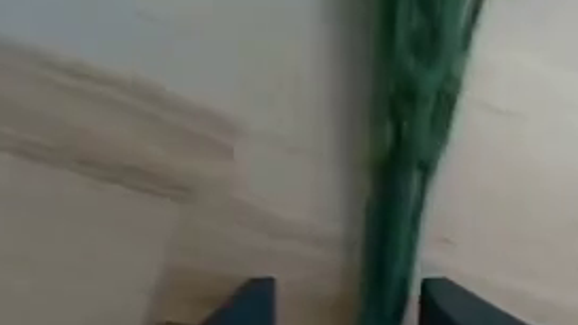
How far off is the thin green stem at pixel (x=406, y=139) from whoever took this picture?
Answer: approx. 11.5 centimetres
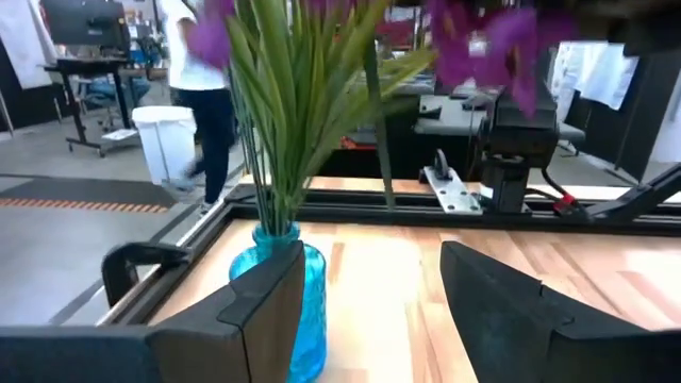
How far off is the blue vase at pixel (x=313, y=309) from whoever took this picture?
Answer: approx. 21.7 centimetres
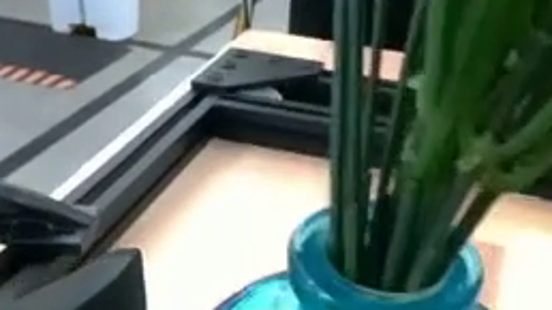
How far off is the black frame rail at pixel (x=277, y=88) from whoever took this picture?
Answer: approx. 38.5 centimetres
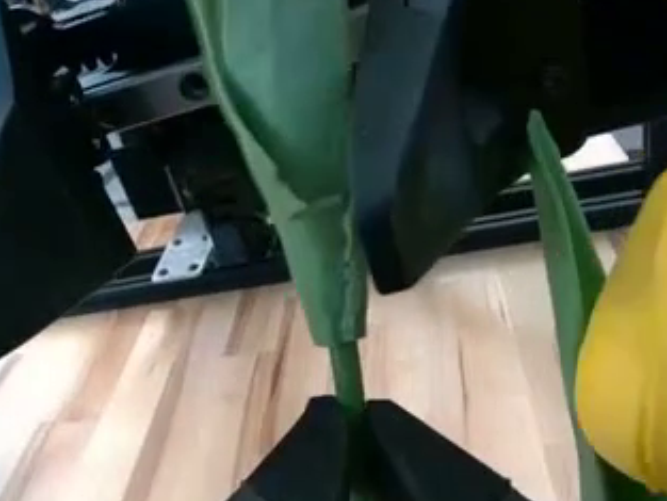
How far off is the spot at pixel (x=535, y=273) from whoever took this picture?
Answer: approx. 54.5 centimetres
